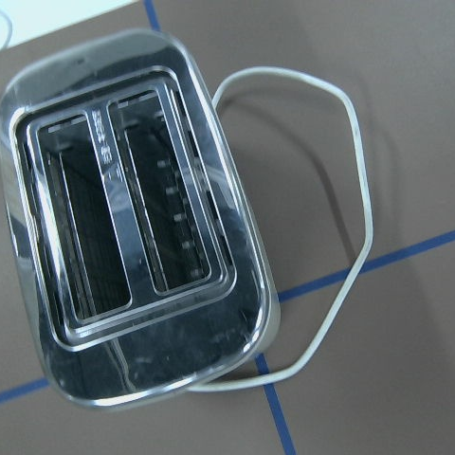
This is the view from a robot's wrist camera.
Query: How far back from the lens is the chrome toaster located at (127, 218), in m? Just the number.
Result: 0.295
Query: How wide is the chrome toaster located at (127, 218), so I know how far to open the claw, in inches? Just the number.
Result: 6.4
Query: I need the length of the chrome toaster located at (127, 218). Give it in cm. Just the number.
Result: 25.8
